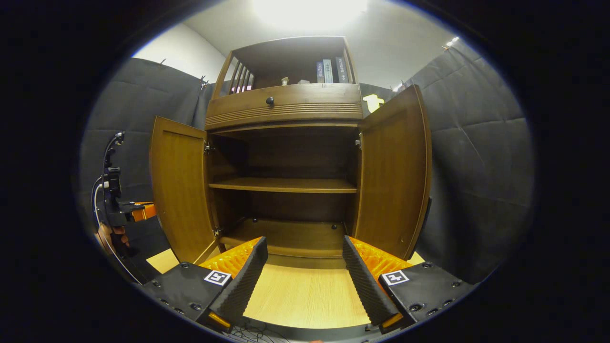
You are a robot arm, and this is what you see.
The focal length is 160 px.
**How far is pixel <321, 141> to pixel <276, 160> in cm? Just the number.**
26.2

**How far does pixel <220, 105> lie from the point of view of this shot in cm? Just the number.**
45.6

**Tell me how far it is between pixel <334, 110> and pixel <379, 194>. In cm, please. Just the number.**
30.1

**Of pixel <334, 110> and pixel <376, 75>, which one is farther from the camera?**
pixel <376, 75>

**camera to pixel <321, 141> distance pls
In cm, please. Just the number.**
77.3

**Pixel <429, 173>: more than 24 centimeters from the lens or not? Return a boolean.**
false

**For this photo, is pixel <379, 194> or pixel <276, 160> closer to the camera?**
pixel <379, 194>

